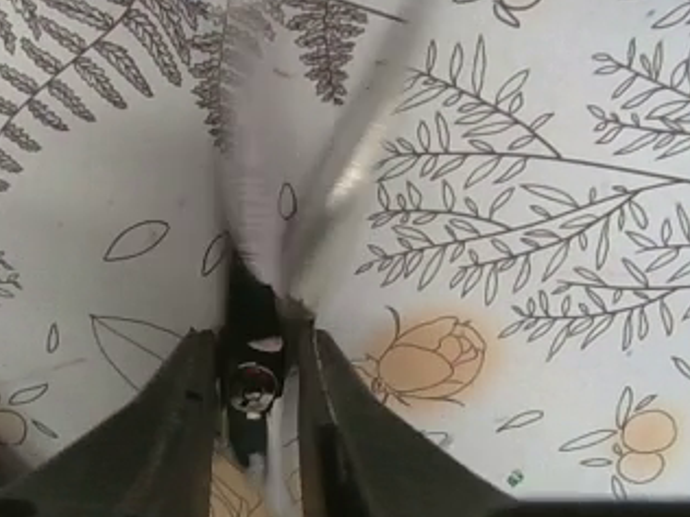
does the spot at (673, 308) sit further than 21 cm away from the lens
no

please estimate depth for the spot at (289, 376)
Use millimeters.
150 mm.

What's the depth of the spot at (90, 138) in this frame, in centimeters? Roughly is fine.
13 cm or so.

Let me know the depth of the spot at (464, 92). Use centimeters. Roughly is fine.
14 cm, roughly.

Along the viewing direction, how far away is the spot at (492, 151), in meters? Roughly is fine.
It's 0.14 m away.

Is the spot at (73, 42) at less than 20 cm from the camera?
yes

